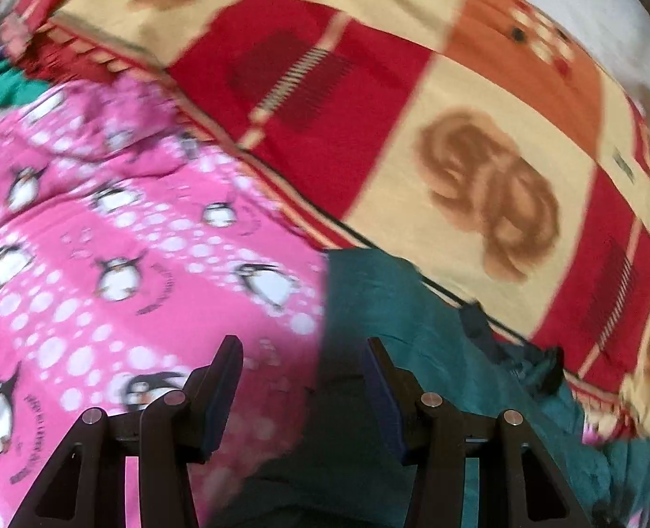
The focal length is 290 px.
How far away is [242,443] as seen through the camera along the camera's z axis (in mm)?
133

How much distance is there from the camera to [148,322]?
15.8cm

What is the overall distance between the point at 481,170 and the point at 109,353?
1.224 ft

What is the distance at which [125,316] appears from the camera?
0.15 metres

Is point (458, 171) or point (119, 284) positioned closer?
point (119, 284)

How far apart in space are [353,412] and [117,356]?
0.14m

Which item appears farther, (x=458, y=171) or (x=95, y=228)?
(x=458, y=171)

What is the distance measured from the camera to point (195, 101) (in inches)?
10.34

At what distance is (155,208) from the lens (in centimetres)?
25.3

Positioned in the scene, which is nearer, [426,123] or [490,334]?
[490,334]

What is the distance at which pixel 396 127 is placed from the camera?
0.963 feet

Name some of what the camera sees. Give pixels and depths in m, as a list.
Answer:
- pink penguin cover (68, 259): 0.163 m

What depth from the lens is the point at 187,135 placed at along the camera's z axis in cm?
29.6

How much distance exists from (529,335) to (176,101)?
48.9 centimetres

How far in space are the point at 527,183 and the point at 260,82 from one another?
32.8cm

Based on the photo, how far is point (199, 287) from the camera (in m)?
0.20

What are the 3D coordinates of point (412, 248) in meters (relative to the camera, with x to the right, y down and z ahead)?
(0.093, -0.017, 0.298)

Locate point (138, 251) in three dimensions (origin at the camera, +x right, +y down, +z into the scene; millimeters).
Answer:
(-151, -12, 203)
